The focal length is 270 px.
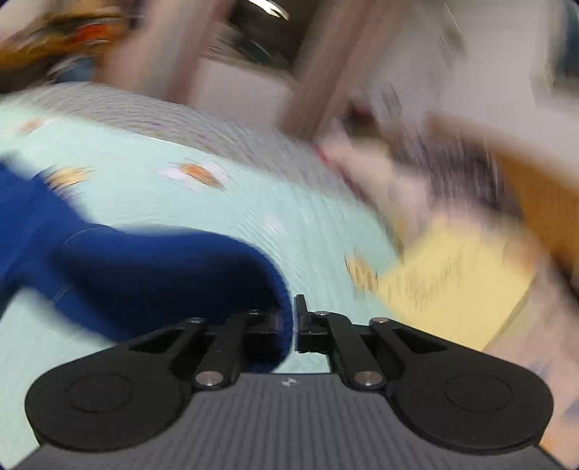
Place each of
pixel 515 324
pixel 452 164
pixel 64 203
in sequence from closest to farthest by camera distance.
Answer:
pixel 515 324, pixel 64 203, pixel 452 164

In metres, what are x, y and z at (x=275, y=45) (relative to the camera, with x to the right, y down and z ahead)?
(-0.159, -2.001, 2.313)

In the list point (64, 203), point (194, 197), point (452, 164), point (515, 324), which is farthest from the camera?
point (452, 164)

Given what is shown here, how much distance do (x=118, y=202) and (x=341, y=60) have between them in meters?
2.19

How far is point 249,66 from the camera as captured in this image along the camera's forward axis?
2.22m

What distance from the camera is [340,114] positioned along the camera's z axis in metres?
2.06

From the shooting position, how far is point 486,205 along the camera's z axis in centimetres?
53.2

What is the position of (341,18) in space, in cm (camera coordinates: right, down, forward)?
(42.0, -183.4, 169.6)

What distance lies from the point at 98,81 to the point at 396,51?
259.5 centimetres

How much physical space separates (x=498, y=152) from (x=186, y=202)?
1151 millimetres

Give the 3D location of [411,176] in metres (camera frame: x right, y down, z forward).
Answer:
(0.349, -0.174, 0.719)

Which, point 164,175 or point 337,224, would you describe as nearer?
point 164,175

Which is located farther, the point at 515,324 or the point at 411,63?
the point at 411,63

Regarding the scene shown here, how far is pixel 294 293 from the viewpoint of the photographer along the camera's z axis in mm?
394

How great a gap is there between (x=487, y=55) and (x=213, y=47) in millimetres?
2203

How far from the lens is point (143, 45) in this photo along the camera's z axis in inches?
62.97

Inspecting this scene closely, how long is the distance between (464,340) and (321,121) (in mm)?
2121

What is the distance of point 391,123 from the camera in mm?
2008

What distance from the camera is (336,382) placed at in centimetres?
5.6

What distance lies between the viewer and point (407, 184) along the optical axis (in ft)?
2.29

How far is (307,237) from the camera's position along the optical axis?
22.57 inches

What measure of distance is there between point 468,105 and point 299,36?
1968 mm

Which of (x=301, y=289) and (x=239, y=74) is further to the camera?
(x=239, y=74)
